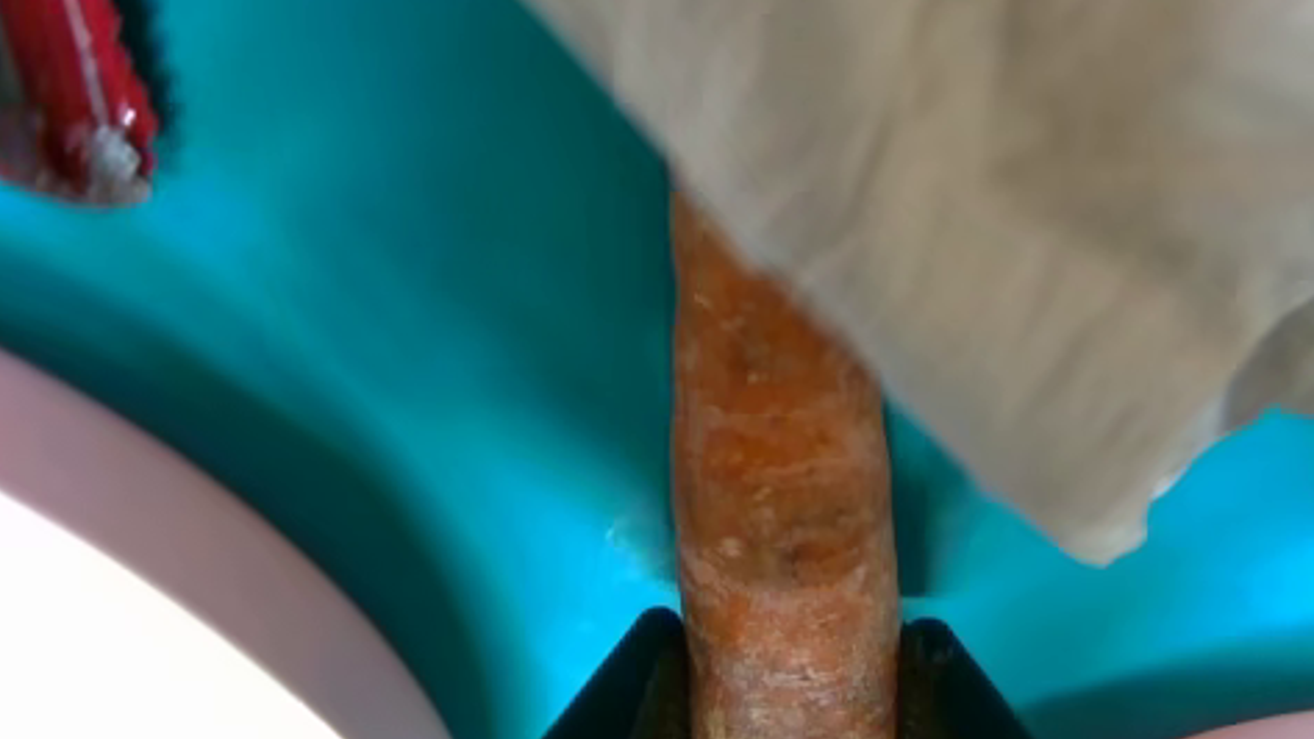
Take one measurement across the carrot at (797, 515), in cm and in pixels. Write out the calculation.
Actual span ≈ 1.9 cm
Edges: (675, 519), (889, 513)
Span in the image = √((889 − 675)² + (519 − 513)²) = 214 px
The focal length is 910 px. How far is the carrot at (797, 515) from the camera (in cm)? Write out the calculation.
Depth = focal length × actual span ÷ span in the image = 910 × 1.9 ÷ 214 = 8.1 cm
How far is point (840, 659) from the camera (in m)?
0.080
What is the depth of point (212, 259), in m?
0.085
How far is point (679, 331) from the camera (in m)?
0.081
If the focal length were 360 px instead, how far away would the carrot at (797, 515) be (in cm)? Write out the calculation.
Depth = focal length × actual span ÷ span in the image = 360 × 1.9 ÷ 214 = 3.2 cm
